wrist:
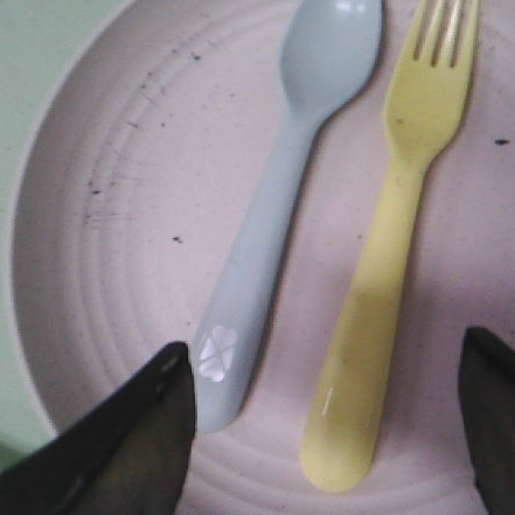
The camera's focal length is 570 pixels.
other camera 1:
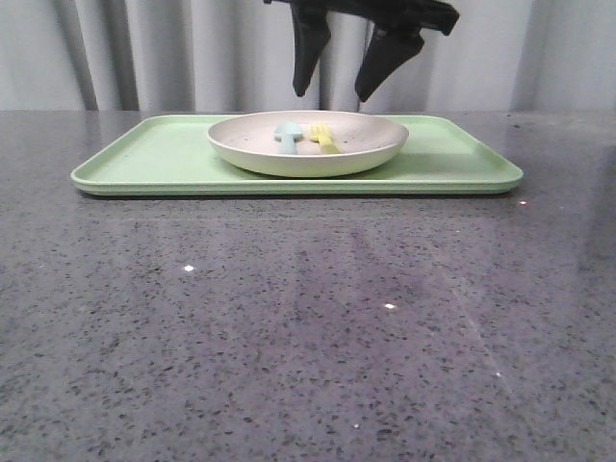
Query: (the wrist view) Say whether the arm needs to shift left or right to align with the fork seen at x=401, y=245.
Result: right
